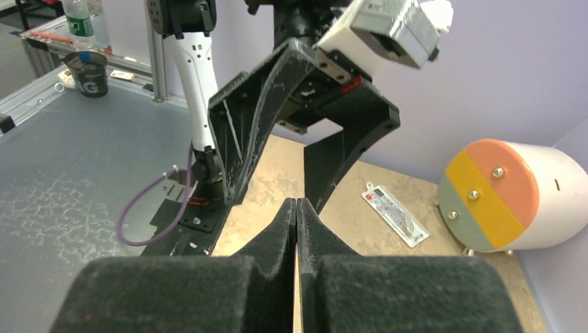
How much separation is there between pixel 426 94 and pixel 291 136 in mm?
371

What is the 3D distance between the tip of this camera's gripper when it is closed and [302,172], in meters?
0.629

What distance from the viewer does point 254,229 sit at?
628 millimetres

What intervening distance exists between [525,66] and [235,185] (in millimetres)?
732

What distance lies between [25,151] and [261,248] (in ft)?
2.582

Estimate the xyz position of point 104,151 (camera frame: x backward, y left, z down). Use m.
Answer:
(-0.672, 0.439, -0.045)

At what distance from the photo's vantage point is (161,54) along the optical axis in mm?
762

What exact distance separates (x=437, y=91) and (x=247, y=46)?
18.58 inches

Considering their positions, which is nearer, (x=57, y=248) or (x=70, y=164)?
(x=57, y=248)

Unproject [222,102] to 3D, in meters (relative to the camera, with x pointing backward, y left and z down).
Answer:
(-0.227, 0.058, -0.052)

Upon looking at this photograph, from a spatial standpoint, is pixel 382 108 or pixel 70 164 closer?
pixel 382 108

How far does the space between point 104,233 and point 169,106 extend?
41.1cm

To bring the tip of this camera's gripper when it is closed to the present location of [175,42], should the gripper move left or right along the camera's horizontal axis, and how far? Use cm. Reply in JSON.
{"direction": "left", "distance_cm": 19.2}

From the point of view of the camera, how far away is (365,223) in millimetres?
706

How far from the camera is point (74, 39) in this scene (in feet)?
3.087

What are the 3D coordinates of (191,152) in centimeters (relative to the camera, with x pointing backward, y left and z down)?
(-56.9, 20.6, -3.5)

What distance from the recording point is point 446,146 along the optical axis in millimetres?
821

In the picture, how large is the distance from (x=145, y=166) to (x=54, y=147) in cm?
19.8

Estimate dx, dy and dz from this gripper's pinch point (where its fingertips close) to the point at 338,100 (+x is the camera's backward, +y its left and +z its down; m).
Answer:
(-0.093, -0.032, -0.072)

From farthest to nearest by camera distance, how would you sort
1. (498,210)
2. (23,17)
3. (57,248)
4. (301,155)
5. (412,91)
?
(23,17), (301,155), (412,91), (498,210), (57,248)

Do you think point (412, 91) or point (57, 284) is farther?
point (412, 91)

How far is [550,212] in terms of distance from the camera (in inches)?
22.12

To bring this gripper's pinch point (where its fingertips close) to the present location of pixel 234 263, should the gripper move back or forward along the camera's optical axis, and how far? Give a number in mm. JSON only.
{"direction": "back", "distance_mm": 116}

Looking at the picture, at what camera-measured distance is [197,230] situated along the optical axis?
0.590 meters

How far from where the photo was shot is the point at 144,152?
2.283 ft

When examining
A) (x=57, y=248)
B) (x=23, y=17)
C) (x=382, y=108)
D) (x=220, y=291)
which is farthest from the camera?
(x=23, y=17)

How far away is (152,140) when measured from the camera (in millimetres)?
727
